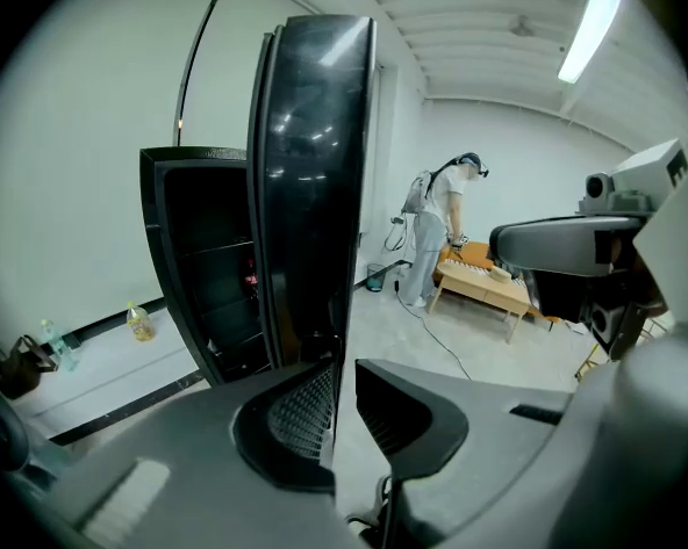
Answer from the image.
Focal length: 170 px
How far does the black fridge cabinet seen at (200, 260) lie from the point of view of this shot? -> About 474 mm.
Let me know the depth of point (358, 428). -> Around 707 mm.
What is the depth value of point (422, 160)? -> About 2177 mm from the camera.
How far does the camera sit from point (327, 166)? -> 80 mm, roughly.
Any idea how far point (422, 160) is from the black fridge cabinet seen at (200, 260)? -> Looks like 2851 mm.
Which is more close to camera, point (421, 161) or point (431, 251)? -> Point (431, 251) sits closer.
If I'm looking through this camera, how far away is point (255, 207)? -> Point (255, 207) sits about 79 mm away.
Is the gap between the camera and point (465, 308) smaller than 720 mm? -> No.
